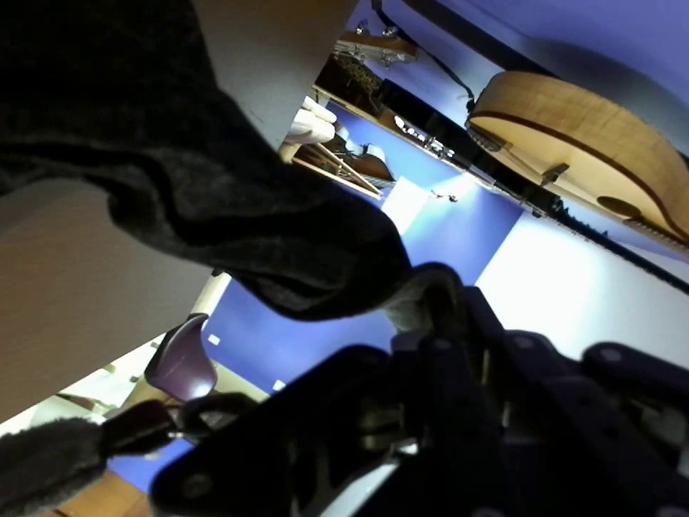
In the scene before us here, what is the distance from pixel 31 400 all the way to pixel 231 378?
335.3 cm

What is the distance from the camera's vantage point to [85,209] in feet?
0.748

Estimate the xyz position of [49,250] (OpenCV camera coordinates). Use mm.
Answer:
(-122, -3, 221)

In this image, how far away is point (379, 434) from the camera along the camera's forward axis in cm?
12.2

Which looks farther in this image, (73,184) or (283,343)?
(283,343)

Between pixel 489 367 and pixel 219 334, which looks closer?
pixel 489 367

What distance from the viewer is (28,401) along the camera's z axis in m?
0.280

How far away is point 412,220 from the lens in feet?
10.519

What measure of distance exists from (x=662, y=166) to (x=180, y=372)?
266.1 cm

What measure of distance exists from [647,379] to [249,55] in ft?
0.780

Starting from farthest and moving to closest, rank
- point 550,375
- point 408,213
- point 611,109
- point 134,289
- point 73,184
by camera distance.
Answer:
point 408,213 → point 611,109 → point 134,289 → point 73,184 → point 550,375

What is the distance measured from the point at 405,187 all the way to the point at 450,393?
3.142m

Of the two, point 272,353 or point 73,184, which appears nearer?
point 73,184

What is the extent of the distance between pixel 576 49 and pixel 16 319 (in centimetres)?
52.4

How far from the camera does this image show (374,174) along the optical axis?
3057 mm

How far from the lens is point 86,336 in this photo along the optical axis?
29.7 cm

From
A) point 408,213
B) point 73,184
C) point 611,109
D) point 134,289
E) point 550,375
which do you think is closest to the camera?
point 550,375

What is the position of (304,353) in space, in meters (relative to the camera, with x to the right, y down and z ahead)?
(-0.263, 0.633, 3.498)

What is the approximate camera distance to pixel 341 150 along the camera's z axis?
3.010 m

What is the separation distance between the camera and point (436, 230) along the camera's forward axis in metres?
3.337

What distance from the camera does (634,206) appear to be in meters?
0.586

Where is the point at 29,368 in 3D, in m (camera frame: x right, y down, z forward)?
(-0.153, 0.053, 0.259)

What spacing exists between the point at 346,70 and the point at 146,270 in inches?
36.34
